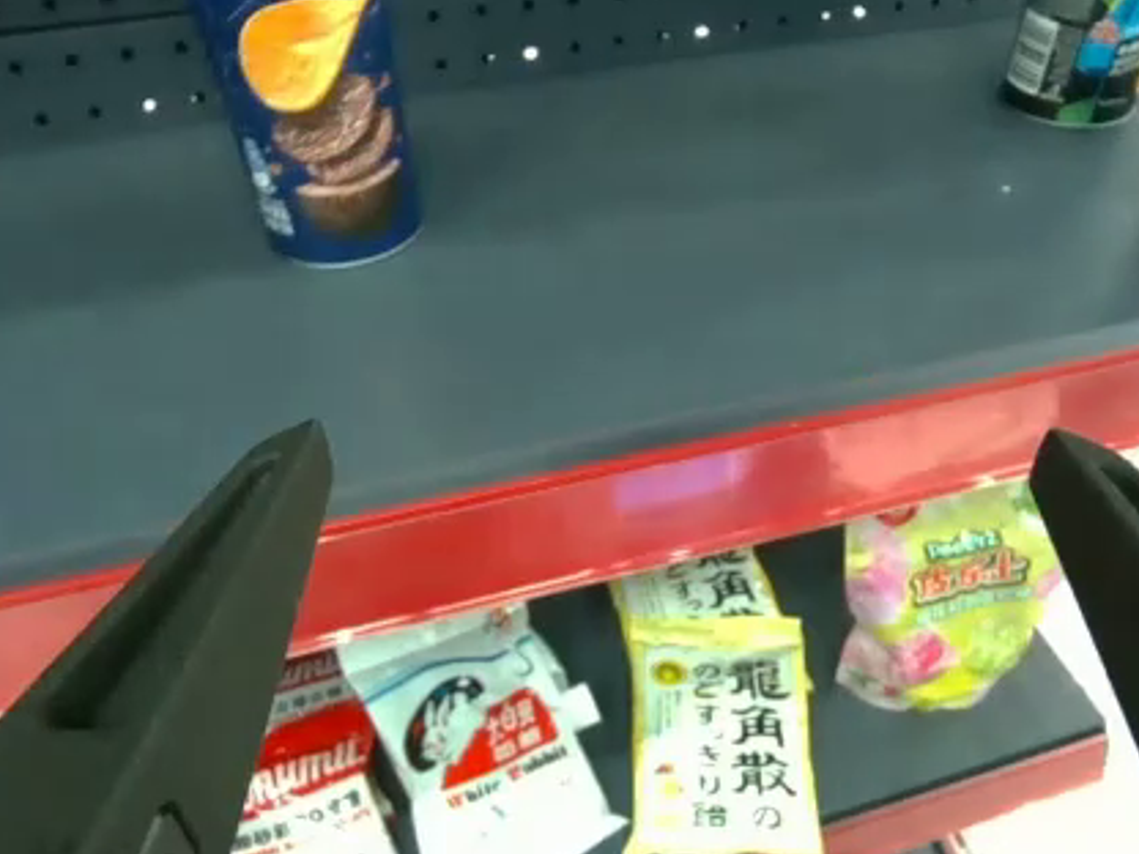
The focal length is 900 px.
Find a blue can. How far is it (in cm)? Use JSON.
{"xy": [313, 124], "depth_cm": 32.8}
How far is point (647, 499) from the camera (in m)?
0.296
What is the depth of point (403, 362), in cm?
32.3
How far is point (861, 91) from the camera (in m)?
0.484
